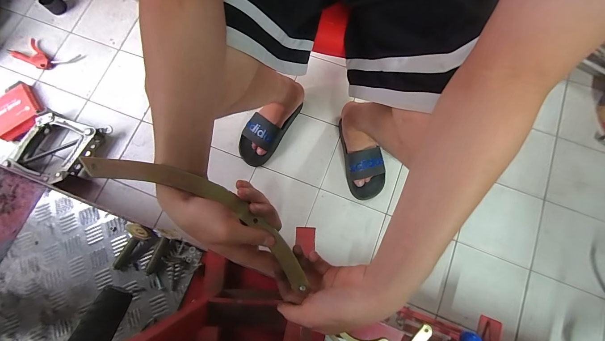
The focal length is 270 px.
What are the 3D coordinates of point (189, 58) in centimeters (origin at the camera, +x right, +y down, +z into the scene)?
(-11.9, -11.8, 28.0)

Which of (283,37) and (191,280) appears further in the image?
(191,280)

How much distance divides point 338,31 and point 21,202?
76.3 centimetres

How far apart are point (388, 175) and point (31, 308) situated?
85.7 cm

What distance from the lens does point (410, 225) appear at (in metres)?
0.262

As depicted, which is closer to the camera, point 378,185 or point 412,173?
point 412,173

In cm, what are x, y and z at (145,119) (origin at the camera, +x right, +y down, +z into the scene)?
(-48.5, -15.7, 82.1)

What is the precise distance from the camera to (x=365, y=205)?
743 millimetres

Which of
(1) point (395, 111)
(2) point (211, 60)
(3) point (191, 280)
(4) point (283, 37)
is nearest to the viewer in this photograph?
(2) point (211, 60)

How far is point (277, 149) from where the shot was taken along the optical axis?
79.6 cm

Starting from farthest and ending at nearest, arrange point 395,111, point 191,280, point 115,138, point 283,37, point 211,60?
1. point 115,138
2. point 191,280
3. point 283,37
4. point 395,111
5. point 211,60

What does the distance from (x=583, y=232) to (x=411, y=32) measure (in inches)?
31.62

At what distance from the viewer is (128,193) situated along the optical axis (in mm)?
769

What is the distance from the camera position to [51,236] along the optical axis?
0.572m

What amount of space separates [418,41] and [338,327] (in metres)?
0.344

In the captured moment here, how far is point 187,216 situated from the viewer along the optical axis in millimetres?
269

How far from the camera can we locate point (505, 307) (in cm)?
68.0

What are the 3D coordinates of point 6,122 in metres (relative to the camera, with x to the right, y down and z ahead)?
(-0.879, -0.143, 0.790)

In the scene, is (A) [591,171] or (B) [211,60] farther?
(A) [591,171]

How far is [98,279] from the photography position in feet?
1.785

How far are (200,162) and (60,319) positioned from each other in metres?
0.525

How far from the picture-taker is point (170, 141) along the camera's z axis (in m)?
0.281

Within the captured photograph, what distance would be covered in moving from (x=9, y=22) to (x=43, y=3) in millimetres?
132
